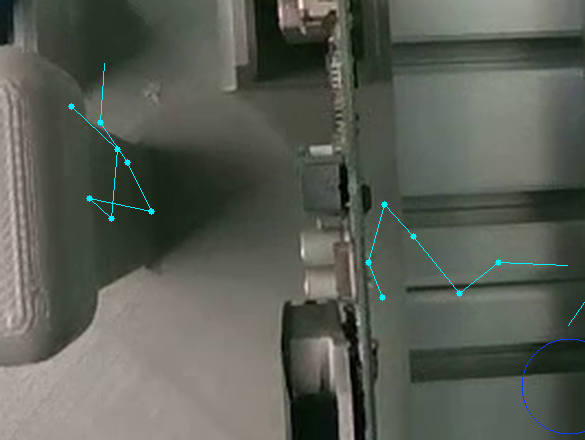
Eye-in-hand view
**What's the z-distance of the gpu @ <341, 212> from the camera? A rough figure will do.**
~15 centimeters

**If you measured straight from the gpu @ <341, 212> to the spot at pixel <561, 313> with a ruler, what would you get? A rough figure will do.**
~10 centimeters

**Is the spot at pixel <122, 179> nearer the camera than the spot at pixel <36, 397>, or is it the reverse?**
the spot at pixel <122, 179>

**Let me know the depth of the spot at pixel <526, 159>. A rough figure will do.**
~22 centimeters

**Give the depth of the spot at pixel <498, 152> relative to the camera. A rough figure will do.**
~22 centimeters

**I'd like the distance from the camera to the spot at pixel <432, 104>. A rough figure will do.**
~22 centimeters

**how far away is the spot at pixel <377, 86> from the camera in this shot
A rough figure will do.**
~22 centimeters

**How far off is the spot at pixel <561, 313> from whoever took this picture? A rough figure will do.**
~23 centimeters

